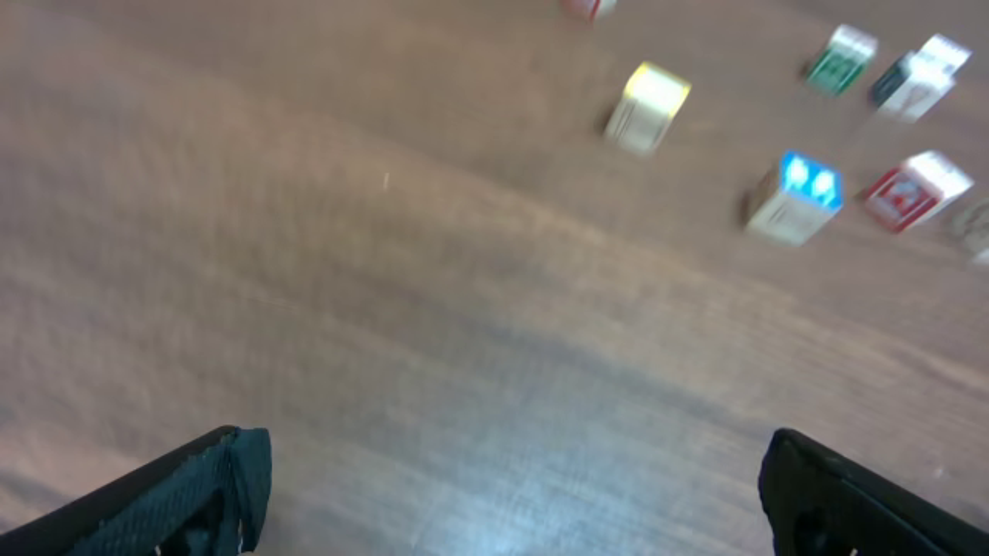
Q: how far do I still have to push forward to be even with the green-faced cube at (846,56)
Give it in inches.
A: around 12.6 in
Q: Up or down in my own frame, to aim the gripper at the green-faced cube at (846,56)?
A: up
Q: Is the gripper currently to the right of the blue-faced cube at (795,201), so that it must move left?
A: no
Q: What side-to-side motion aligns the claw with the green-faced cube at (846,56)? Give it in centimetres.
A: 25.0 cm right
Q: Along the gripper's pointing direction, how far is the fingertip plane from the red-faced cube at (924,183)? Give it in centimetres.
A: around 19.7 cm
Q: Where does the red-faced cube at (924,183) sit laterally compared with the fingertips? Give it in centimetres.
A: 23.5 cm right
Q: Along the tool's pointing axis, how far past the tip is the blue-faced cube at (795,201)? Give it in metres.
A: around 0.163 m
